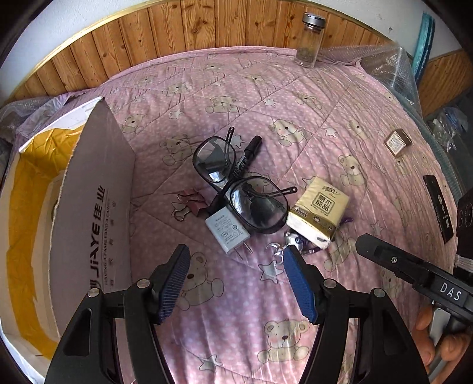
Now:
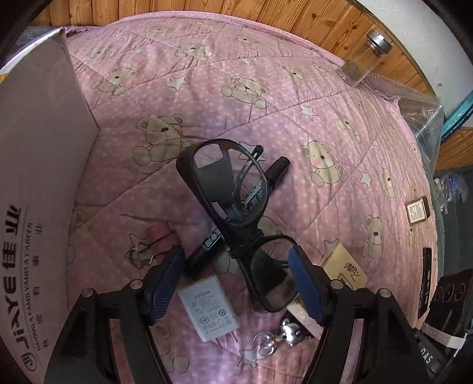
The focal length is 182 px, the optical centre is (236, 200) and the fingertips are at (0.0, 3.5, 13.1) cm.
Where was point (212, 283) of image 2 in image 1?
[225, 210]
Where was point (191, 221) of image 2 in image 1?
[207, 185]
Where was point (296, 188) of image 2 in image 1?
[270, 151]
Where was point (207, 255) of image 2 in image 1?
[220, 199]
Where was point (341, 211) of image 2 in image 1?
[312, 157]
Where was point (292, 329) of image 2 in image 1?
[294, 238]
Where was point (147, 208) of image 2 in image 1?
[179, 186]
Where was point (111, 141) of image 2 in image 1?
[146, 159]
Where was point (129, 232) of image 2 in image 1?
[171, 202]
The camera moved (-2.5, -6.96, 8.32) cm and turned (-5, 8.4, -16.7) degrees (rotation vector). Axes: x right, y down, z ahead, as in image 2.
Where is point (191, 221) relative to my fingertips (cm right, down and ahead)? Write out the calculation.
In image 1: (207, 185)
Lens distortion: small
Without the rotation = (207, 185) rotated by (5, -8.4, 16.7) degrees = (187, 156)
Parallax in y = 156 - 221 = -65 px
Pixels from centre = 156 - 200 = -44 px
Depth = (focal length * move down - pixels from centre * move ahead) / parallax = (182 * (-6.96) - (-44) * 8.32) / (-65) = (-1266.72 - (-366.08)) / (-65) = -900.64 / (-65) = 13.9 cm
Right of the camera = (x - centre x) * depth / focal length = (191 - 236) * 13.9 / 182 = -3.4 cm
Down from the camera = (y - centre y) * depth / focal length = (221 - 200) * 13.9 / 182 = 1.6 cm
Offset = (right, down, depth) - fingertips = (-3.4, 1.6, 13.9) - (0.0, 3.5, 13.1) = (-3.4, -1.9, 0.8) cm
Would the fingertips close on that exact spot? maybe
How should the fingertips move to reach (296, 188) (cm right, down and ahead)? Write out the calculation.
In image 1: (270, 151)
Lens distortion: small
Without the rotation = (270, 151) rotated by (5, -8.4, 16.7) degrees = (259, 143)
Parallax in y = 143 - 188 = -45 px
Pixels from centre = 143 - 200 = -57 px
Depth = (focal length * move down - pixels from centre * move ahead) / parallax = (182 * (-6.96) - (-57) * 8.32) / (-45) = (-1266.72 - (-474.24)) / (-45) = -792.48 / (-45) = 17.6 cm
Right of the camera: about 6.1 cm
Down from the camera: about -1.2 cm
Offset = (right, down, depth) - fingertips = (6.1, -1.2, 17.6) - (0.0, 3.5, 13.1) = (6.1, -4.7, 4.5) cm
Would the fingertips close on that exact spot? no
